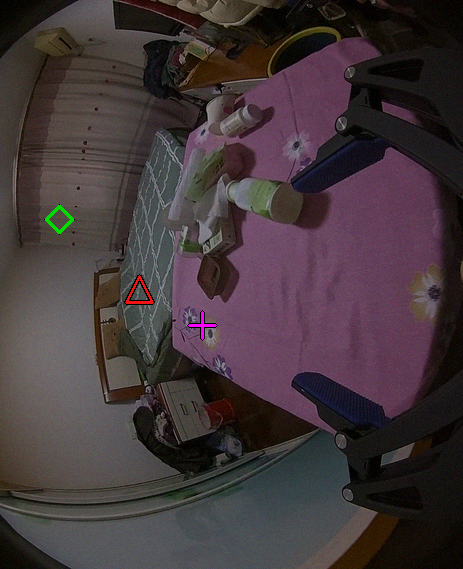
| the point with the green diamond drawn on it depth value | 244cm |
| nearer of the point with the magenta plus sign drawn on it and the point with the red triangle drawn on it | the point with the magenta plus sign drawn on it |
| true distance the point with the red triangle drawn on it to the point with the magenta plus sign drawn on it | 170cm |
